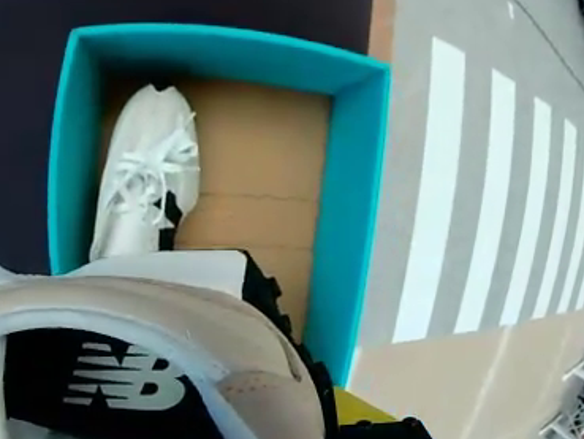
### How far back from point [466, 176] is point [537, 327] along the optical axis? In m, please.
0.47 meters

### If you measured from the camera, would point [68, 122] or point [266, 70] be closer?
point [68, 122]

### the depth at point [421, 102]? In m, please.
1.33 meters

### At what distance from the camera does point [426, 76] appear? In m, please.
1.32 meters

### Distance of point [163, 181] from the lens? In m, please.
0.30 meters

